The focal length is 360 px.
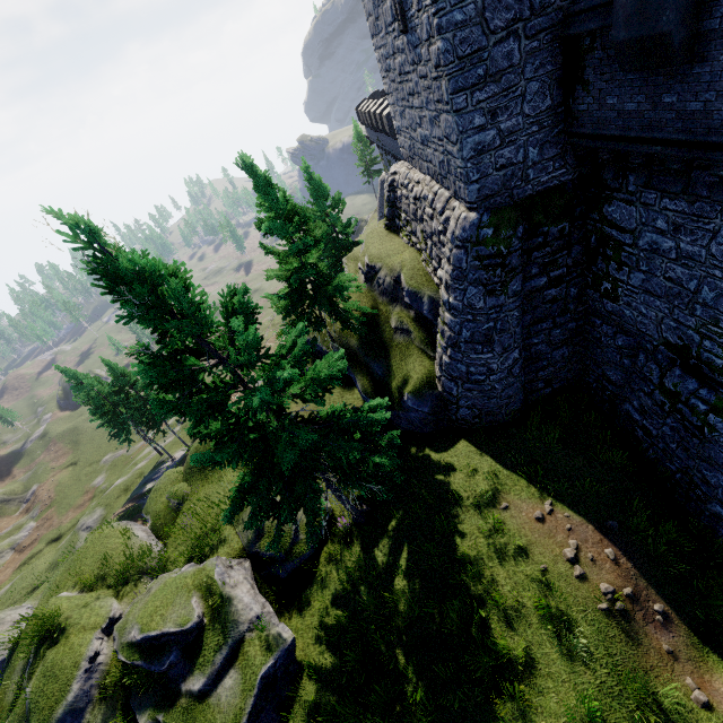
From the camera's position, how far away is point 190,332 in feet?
24.7

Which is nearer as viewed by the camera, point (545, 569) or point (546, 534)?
point (545, 569)

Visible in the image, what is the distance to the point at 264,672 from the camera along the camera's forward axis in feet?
33.7

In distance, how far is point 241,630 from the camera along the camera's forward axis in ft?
36.1

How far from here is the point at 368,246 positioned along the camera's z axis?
20469 mm

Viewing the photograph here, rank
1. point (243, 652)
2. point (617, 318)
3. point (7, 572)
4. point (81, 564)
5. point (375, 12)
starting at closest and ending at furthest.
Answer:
1. point (243, 652)
2. point (617, 318)
3. point (375, 12)
4. point (81, 564)
5. point (7, 572)

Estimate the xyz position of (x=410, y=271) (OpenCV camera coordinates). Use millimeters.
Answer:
(2196, -4014, 16156)

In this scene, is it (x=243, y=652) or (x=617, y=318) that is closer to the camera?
(x=243, y=652)

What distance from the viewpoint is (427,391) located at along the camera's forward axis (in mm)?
15047

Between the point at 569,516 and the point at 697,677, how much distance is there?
3.79 meters

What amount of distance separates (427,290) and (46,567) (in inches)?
2081

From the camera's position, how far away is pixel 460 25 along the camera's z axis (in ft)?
28.2

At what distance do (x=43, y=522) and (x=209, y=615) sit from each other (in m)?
59.9

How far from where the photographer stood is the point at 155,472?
39531mm

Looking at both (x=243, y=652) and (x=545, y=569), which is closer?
(x=545, y=569)

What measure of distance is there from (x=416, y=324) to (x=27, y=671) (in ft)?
62.2

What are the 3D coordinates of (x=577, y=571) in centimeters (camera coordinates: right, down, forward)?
(568, 550, 949)

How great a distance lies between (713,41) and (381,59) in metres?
12.9

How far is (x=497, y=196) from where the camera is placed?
11.1 metres

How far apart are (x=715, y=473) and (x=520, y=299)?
7.00 metres

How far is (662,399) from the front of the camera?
10844 millimetres

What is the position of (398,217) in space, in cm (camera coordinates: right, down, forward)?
(195, -766, 1923)

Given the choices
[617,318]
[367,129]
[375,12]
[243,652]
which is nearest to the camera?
[243,652]
